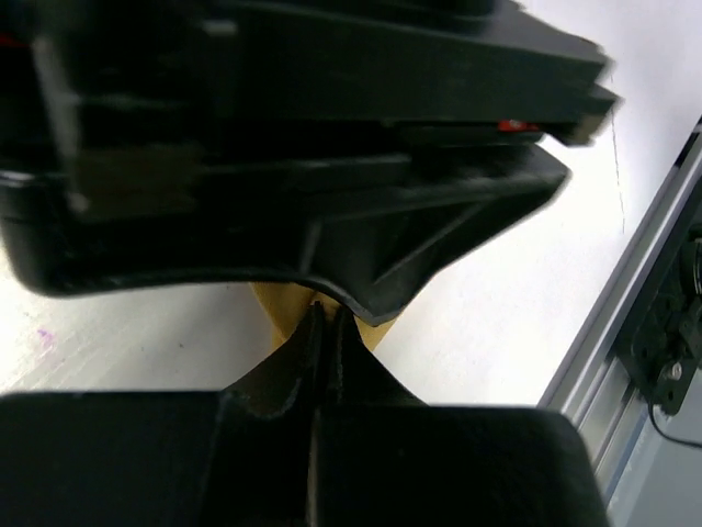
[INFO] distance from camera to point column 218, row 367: 15 cm
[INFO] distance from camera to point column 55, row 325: 13 cm
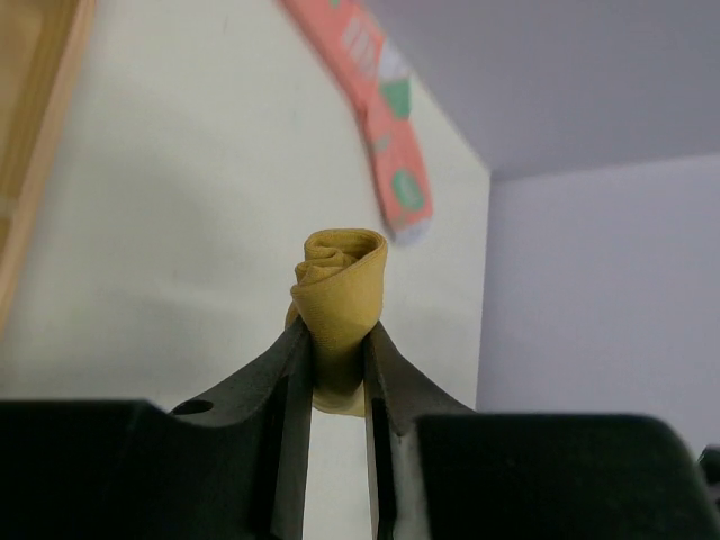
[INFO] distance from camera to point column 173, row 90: 28 cm
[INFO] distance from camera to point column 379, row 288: 13 cm
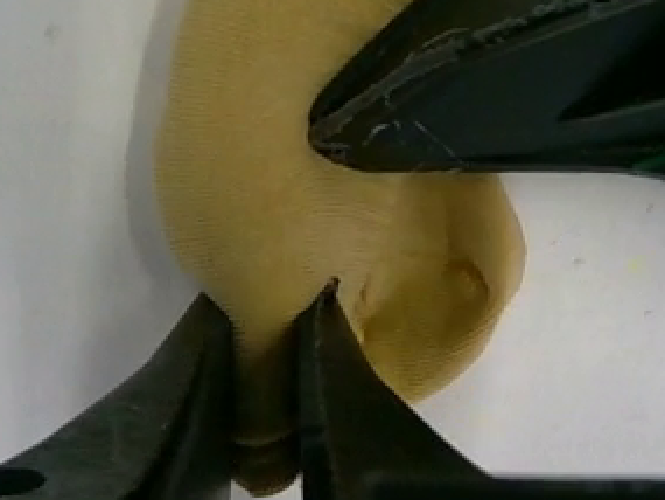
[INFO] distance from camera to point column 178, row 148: 13 cm
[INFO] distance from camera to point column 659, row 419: 20 cm
